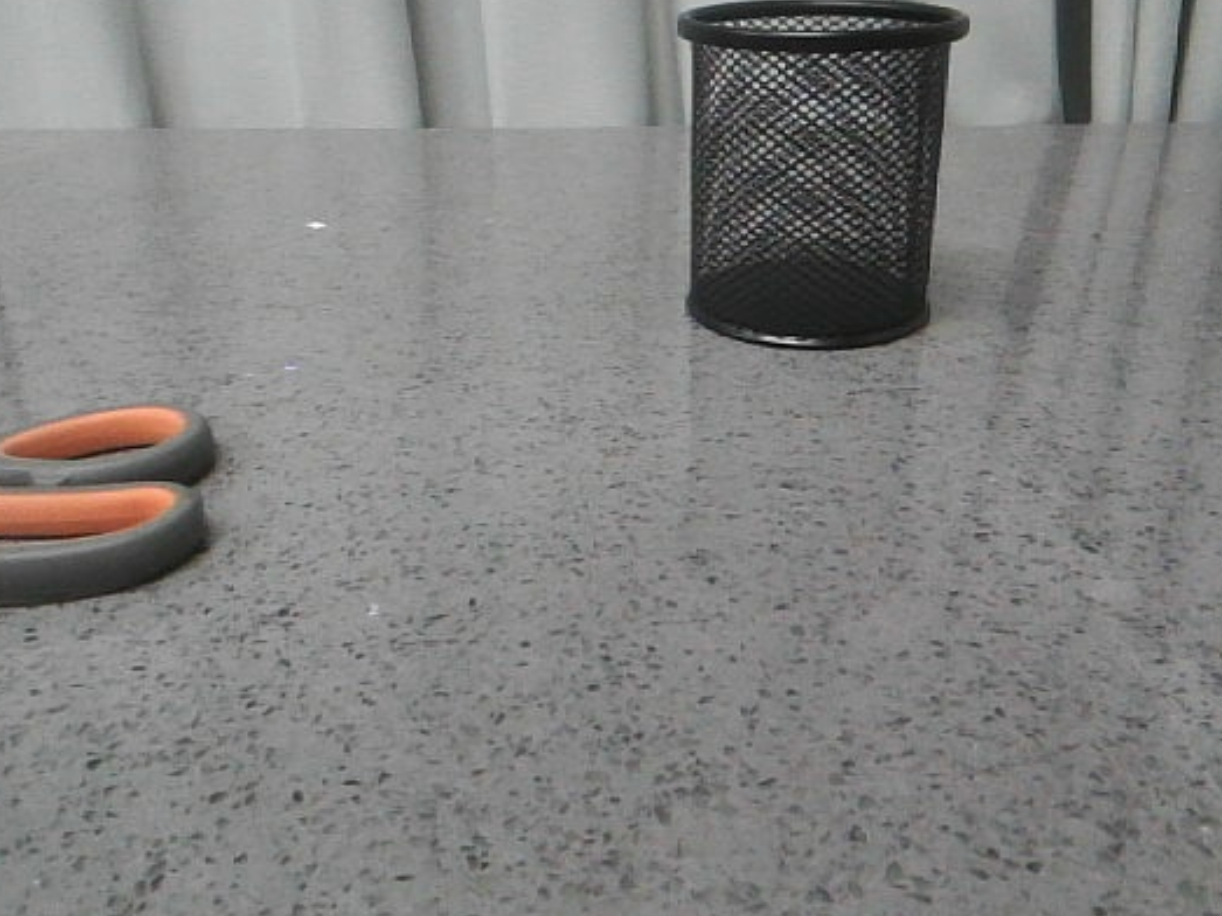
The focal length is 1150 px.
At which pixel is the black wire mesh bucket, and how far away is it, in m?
(811, 150), 0.334 m
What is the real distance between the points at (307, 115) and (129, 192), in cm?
11.9
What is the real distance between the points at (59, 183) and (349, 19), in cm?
20.5
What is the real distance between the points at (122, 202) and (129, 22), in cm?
10.5
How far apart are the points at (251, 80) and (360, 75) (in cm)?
8.8
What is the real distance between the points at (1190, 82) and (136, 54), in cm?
62.8
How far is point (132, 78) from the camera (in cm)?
67.1
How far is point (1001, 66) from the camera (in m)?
0.70
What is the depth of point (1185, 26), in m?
0.68
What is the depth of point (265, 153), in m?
0.72
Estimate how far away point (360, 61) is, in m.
0.66
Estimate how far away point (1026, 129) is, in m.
0.71
